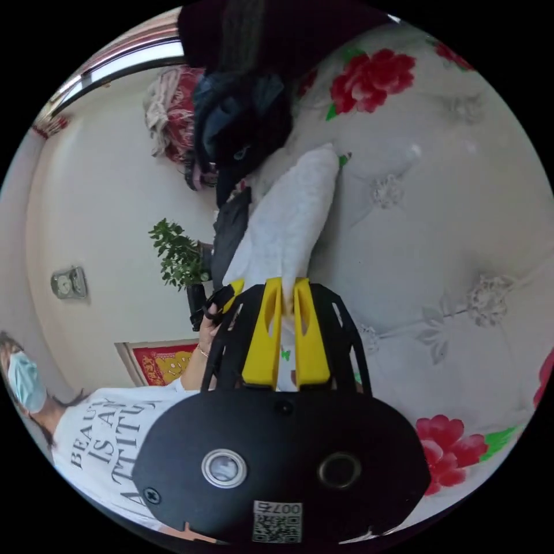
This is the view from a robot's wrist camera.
Need depth of pixel column 411, row 381 from the camera.
=> 102 millimetres
How far away from the viewer does pixel column 198, row 175 sit?
=> 853 millimetres
Compute the depth of pixel column 355, row 273 in camera coordinates.
=> 167 millimetres
Kindly provide the distance between pixel column 198, row 175 and pixel column 411, row 381.
=> 1268 millimetres
How do pixel column 268, row 150 and pixel column 376, row 255 compare, which is closer to the camera?
=> pixel column 376, row 255
camera to pixel column 183, row 314 distance pls
=> 1231 millimetres
Pixel column 232, row 150 is less than 200 millimetres from camera, true? Yes or no?
=> no
